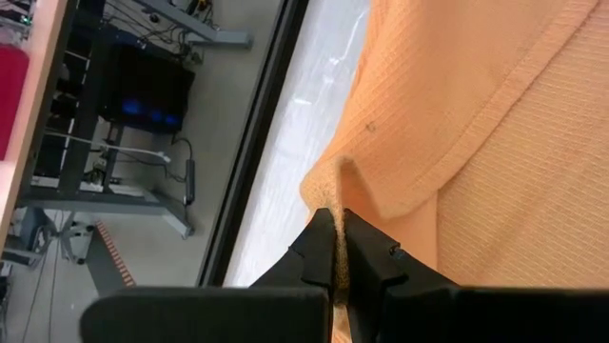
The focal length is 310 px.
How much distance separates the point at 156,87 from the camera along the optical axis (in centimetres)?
200.3

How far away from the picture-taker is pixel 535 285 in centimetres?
15.1

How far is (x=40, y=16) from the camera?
1.421 metres

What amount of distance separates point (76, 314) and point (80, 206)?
1.850m

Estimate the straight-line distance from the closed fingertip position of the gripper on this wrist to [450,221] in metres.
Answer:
0.099

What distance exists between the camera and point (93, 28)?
1.864m

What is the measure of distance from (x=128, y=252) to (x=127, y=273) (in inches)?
6.66

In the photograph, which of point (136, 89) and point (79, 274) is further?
point (79, 274)

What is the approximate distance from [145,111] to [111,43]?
0.452 meters

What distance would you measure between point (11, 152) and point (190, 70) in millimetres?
1126

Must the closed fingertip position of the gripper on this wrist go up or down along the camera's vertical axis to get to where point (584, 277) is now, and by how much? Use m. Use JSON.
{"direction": "down", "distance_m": 0.028}

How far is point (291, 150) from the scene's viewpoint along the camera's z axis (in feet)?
0.935

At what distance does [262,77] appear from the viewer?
30.8cm

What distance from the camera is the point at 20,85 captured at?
1.444m

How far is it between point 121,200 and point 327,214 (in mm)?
2279

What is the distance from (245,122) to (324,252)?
0.257m

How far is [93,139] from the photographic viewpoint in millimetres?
2199

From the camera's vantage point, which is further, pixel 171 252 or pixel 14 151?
pixel 171 252

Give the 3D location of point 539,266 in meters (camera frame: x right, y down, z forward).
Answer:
(0.115, 0.045, 0.151)

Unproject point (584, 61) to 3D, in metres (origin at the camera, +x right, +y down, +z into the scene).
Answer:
(0.139, -0.056, 0.153)

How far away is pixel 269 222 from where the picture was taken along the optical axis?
289mm

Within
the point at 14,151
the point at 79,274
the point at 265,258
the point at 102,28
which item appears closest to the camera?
the point at 265,258

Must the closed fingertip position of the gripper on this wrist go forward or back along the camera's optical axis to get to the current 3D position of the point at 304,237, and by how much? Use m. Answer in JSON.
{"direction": "back", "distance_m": 0.028}

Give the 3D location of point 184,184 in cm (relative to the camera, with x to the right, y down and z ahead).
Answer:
(-80.5, 6.5, 201.5)

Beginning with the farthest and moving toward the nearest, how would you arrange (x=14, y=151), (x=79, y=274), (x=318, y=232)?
(x=79, y=274)
(x=14, y=151)
(x=318, y=232)

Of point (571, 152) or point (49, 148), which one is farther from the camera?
point (49, 148)

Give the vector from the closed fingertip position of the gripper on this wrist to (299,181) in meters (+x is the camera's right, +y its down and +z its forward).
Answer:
(-0.017, -0.013, 0.164)
